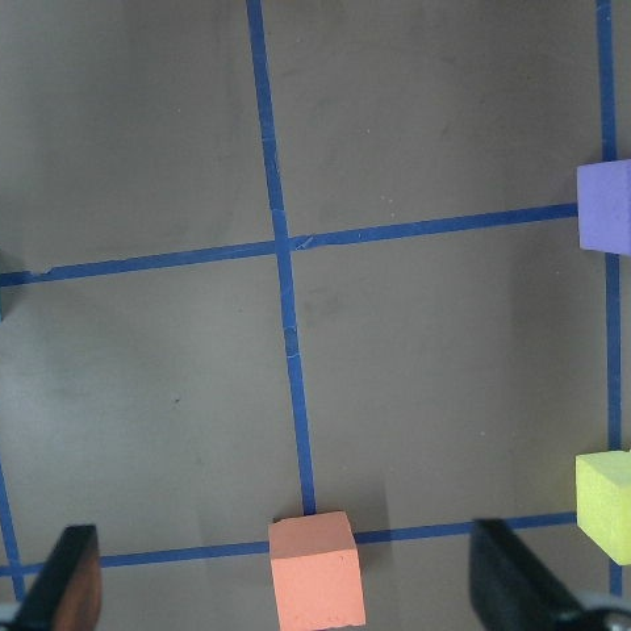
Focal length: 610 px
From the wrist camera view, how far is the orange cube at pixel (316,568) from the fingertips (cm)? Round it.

30 cm.

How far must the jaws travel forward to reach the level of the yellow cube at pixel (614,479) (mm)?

259 mm.

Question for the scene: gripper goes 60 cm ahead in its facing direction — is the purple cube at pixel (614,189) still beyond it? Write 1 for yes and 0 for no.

0

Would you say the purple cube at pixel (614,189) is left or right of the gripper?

Right.

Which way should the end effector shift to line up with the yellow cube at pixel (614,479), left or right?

Right.

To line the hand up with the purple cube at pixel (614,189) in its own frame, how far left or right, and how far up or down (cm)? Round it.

Right by 23 cm, then up by 11 cm.

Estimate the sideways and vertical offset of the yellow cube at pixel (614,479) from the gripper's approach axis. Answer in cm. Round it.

Right by 25 cm, then down by 9 cm.

